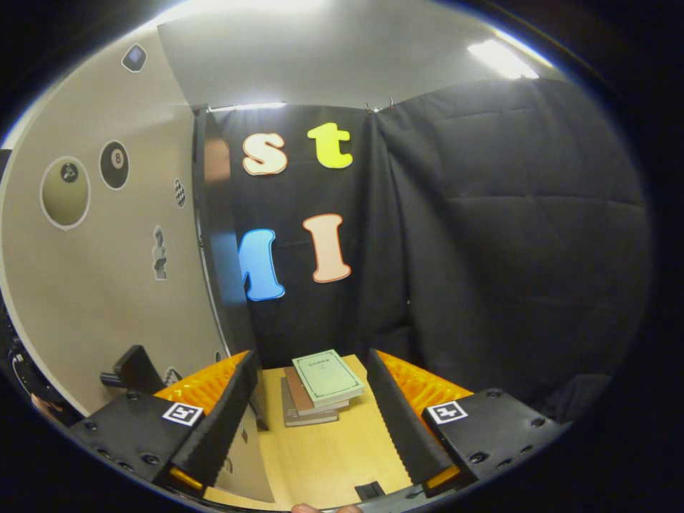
Give me the depth of point column 372, row 234. (in metres) Answer in JSON.
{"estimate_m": 0.94}

Is point column 374, row 204 out past 0.5 m from the camera? Answer in JSON.
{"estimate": true}

Along the viewing direction, how far away is point column 170, row 226 (metres)? Answer in JSON.
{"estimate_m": 0.21}

Find the depth of point column 480, row 343. (in metres) Answer in JSON.
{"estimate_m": 0.70}

